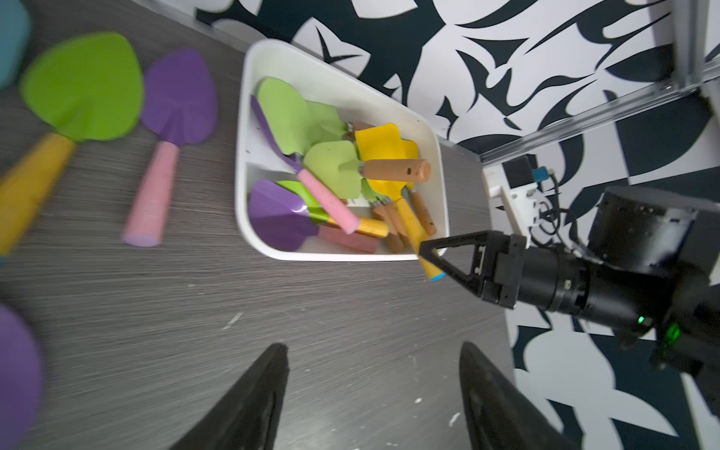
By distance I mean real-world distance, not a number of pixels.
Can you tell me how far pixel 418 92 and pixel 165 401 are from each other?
1.906 ft

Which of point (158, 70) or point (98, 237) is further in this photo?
point (158, 70)

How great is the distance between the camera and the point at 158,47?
0.936 ft

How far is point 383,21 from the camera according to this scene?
373 millimetres

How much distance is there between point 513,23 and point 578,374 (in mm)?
742

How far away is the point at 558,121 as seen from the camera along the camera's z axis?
658mm

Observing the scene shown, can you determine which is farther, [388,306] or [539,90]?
[539,90]

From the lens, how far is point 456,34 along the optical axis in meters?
0.406

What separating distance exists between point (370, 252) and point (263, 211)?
16.8cm

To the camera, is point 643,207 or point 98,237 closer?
point 643,207

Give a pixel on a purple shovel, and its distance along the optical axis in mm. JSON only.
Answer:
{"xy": [179, 93], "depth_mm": 282}

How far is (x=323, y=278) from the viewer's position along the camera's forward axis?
1.189 feet

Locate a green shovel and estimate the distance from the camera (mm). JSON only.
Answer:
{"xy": [83, 85], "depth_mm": 235}

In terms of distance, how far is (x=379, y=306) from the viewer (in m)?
0.418

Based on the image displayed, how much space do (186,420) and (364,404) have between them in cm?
22.3

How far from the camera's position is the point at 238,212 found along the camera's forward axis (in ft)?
0.797

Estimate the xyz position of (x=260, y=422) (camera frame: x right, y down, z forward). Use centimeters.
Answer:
(-3.3, 6.0, 7.8)

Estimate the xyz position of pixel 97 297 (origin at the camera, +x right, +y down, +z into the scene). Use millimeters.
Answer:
(-236, 66, 220)

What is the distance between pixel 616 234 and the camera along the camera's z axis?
202 mm
